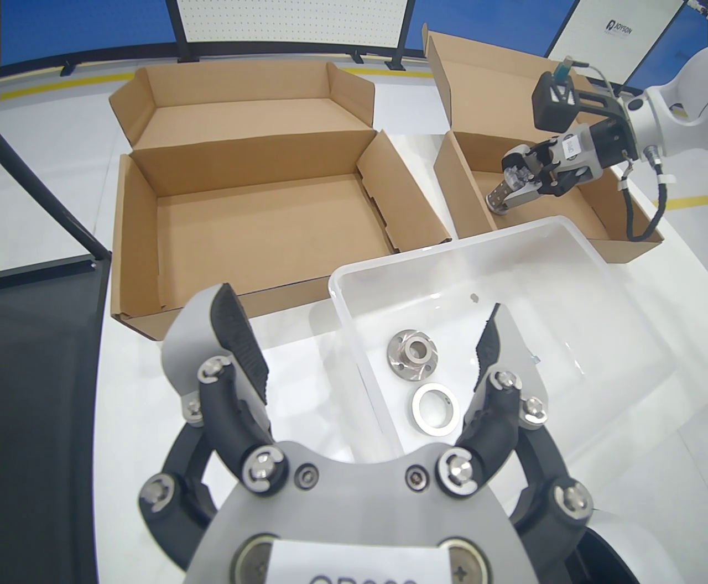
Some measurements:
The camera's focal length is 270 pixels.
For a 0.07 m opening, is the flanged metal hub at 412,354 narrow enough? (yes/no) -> Yes
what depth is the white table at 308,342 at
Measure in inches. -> 11.7 in
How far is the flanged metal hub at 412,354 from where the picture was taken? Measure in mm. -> 296 mm
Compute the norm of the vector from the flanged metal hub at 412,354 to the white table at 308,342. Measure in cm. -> 11.7 cm
